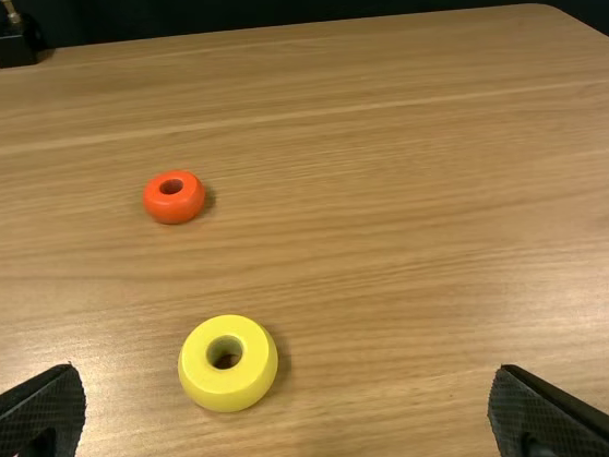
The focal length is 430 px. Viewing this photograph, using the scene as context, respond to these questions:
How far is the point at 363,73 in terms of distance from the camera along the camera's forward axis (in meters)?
0.46

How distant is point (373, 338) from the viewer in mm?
233

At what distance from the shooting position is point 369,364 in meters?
0.22

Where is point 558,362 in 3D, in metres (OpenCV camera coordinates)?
(0.131, 0.070, 0.222)

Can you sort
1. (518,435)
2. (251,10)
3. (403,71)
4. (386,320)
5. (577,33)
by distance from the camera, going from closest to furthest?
(518,435) < (386,320) < (403,71) < (577,33) < (251,10)

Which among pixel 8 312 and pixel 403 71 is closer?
pixel 8 312

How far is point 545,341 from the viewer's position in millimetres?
231

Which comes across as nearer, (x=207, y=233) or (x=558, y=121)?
(x=207, y=233)

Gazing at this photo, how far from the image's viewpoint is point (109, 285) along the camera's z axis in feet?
0.85

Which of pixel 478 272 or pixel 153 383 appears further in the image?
pixel 478 272

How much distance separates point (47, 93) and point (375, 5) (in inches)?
19.15

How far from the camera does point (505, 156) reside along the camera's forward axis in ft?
1.16

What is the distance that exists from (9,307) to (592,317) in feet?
1.12

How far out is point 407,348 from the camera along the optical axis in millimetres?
228

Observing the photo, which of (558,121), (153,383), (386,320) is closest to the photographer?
(153,383)

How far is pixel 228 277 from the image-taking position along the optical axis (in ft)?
0.86

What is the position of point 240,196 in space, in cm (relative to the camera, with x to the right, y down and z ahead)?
(-4.8, -2.4, 31.9)

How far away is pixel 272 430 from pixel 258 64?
1.326ft

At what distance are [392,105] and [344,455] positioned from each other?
12.65 inches

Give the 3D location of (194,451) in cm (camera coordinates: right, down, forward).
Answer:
(-5.1, 10.3, 19.1)

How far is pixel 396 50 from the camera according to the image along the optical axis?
0.51 m

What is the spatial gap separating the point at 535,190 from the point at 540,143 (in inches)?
2.67

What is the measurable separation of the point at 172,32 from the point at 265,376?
24.33 inches
